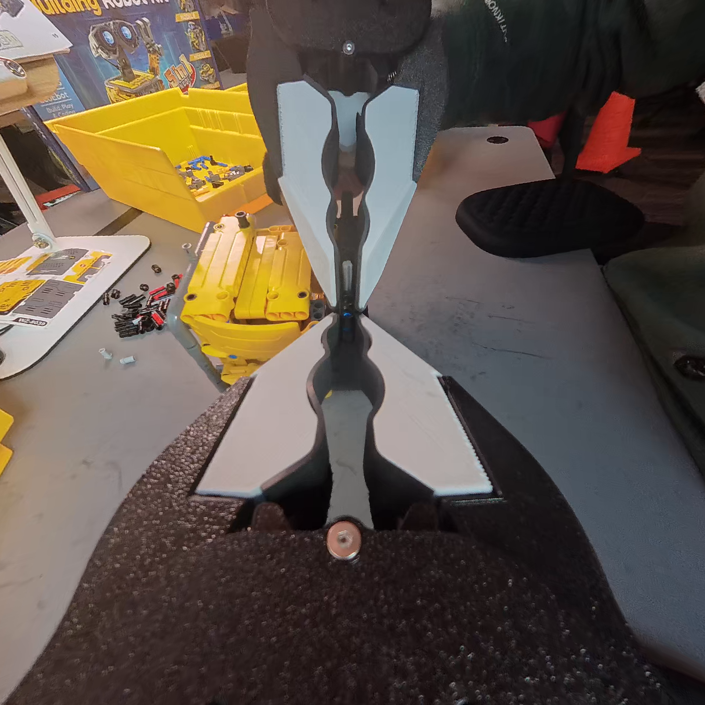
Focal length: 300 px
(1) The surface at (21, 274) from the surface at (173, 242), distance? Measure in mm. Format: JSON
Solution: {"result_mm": 158}
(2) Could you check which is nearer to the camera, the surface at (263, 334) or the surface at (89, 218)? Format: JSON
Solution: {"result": "surface at (263, 334)"}
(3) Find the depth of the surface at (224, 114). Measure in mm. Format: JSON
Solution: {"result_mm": 470}
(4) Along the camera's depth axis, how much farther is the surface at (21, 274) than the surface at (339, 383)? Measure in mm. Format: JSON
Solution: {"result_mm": 128}
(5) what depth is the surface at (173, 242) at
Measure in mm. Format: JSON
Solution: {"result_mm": 377}
